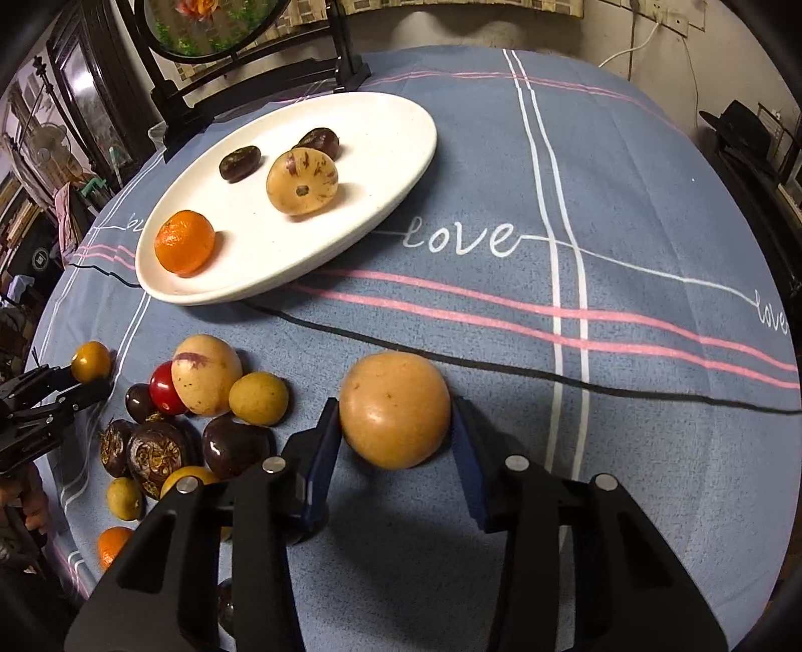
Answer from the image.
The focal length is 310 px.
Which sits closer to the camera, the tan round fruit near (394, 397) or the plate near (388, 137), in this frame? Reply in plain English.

Looking at the tan round fruit near (394, 397) and the plate near (388, 137), what sits nearer the lens is the tan round fruit.

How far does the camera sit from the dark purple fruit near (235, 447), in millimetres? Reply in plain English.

The dark purple fruit near (235, 447) appears at a camera distance of 111 mm.

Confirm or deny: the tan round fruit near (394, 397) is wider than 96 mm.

No.

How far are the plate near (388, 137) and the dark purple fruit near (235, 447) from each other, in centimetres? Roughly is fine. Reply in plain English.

The direct distance between the plate near (388, 137) and the dark purple fruit near (235, 447) works out to 23 cm.

